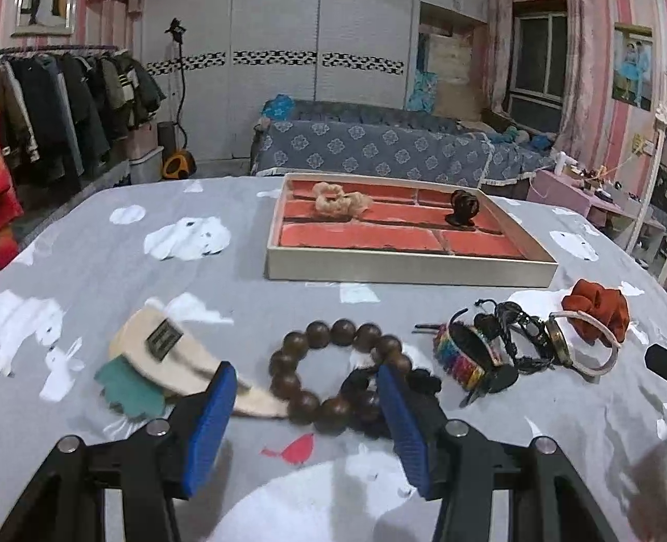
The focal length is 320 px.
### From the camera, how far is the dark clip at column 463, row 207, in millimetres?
434 mm

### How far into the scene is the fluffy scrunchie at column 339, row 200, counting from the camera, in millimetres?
437 mm

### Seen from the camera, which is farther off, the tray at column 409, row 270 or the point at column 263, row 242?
the point at column 263, row 242

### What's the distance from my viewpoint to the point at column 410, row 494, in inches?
5.6 in

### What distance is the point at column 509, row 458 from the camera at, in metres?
0.065 m

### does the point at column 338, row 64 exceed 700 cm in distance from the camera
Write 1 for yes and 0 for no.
0

